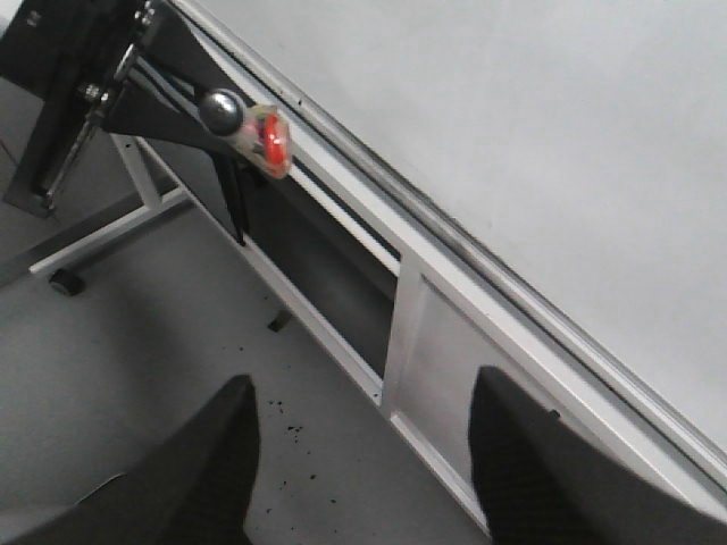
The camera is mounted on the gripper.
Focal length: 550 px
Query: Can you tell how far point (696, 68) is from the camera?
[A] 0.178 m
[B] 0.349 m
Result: A
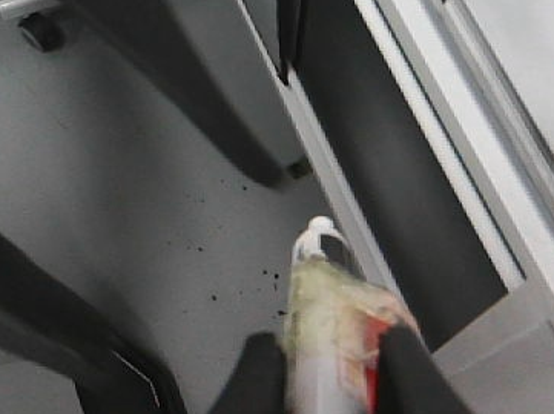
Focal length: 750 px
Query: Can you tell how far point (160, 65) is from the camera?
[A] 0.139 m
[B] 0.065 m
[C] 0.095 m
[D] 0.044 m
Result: A
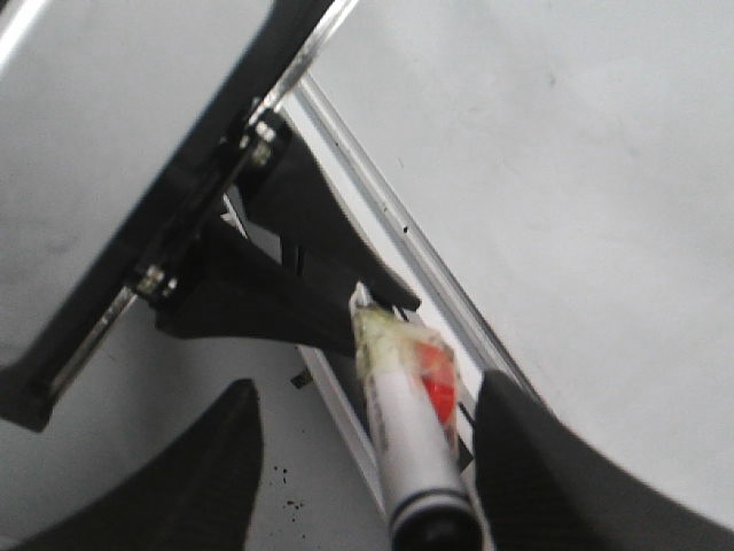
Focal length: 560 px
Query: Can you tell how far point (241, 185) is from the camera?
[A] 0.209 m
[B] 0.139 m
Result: B
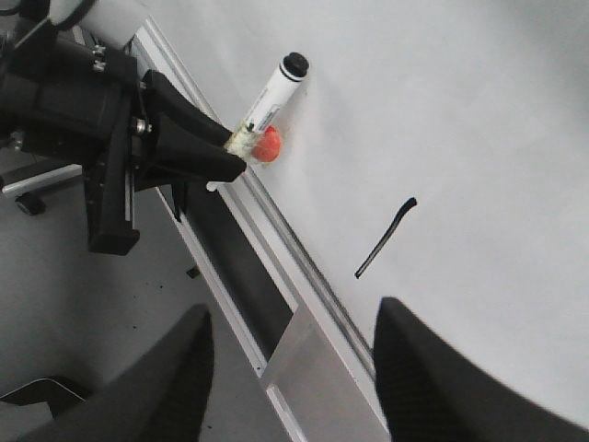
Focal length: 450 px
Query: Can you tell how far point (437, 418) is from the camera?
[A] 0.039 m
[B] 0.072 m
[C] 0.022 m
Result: B
